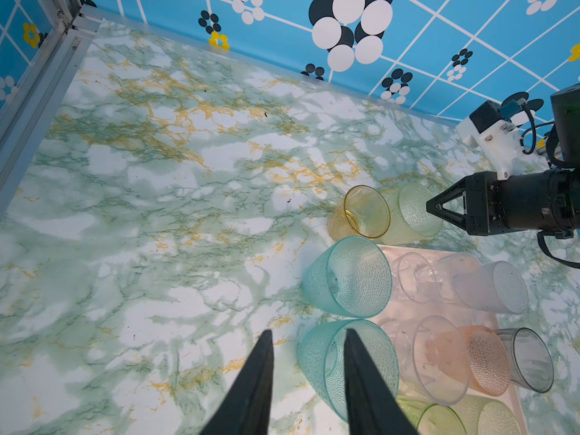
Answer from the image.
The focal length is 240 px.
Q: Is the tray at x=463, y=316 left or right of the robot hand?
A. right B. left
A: A
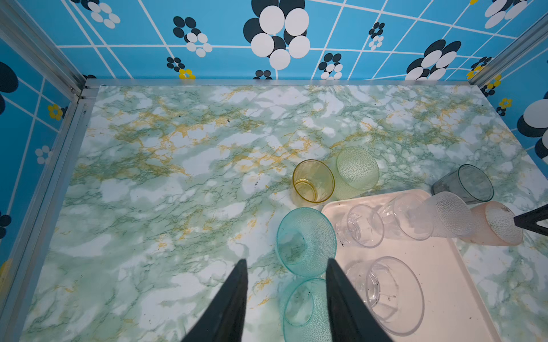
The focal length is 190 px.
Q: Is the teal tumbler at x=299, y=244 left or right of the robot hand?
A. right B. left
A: A
